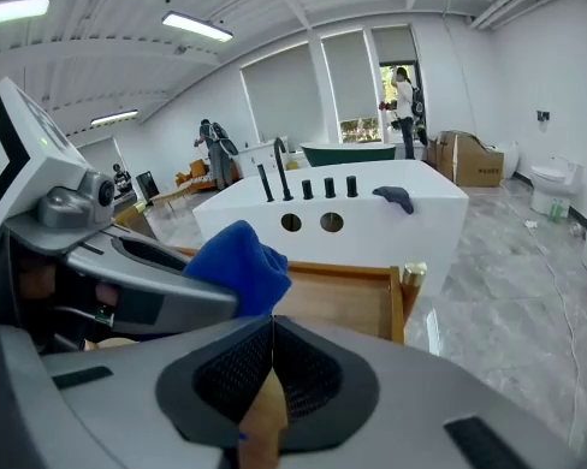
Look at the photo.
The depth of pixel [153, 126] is 3.8 m.
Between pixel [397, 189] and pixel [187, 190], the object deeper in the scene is pixel [187, 190].
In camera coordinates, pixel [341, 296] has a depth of 0.2 m.
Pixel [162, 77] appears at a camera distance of 2.5 m.
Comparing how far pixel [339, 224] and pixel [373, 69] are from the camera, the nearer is pixel [339, 224].
